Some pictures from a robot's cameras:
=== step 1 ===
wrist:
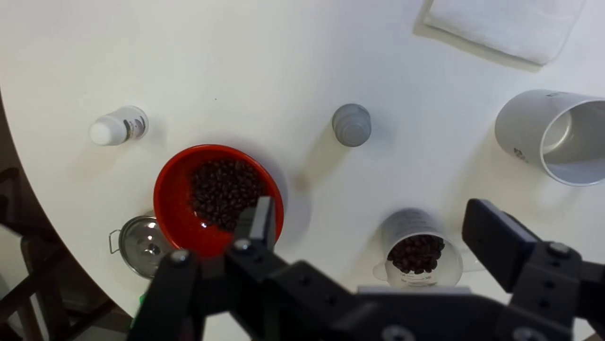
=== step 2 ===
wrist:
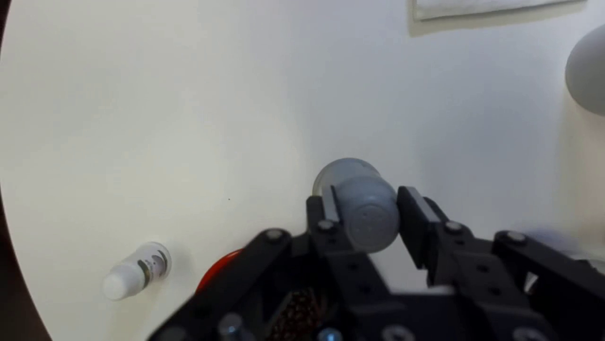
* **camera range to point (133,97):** 39.7cm.
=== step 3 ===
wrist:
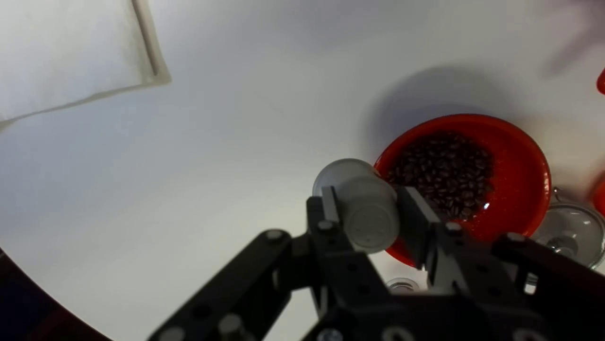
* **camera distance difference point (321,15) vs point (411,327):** 24.8cm.
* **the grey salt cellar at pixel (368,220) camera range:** 16.0cm.
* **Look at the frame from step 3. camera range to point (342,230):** 12.6cm.
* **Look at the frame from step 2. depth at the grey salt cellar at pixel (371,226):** 16.4cm.
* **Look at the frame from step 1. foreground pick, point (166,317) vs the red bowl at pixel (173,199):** Point (166,317).
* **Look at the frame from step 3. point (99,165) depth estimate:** 40.7cm.
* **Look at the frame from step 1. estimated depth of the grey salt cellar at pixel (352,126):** 35.1cm.
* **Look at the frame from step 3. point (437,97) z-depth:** 34.7cm.
